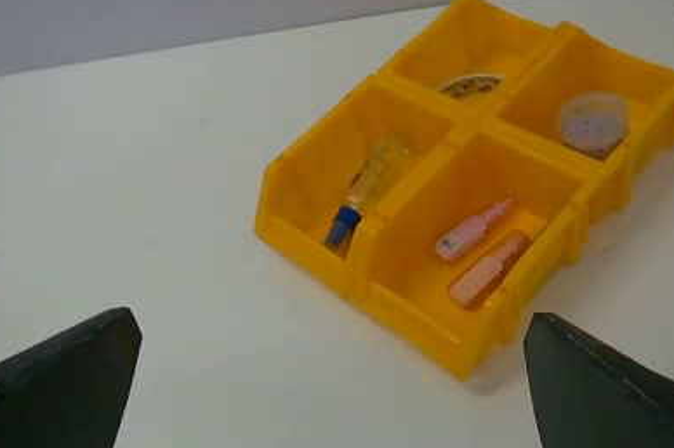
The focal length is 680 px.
Prompt: How far is the worktop at <96, 280> from me, looking through this camera? Round it. Don't use digits.
Response: sixty-six centimetres

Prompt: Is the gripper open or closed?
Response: The gripper is open.

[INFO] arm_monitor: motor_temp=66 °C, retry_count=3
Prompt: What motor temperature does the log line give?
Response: The motor temperature is 66 °C.

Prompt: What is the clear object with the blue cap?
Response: It looks like a small clear bottle.

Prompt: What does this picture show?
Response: Two dark gripper fingers are spread above a white surface, with joined yellow bins holding a clear bottle with a blue end, two small pink items, a small round clear container and another round item.

Prompt: The tray at <304, 243> and the worktop at <96, 280>: distance? Round it. Don't use digits.
Response: twenty-three centimetres

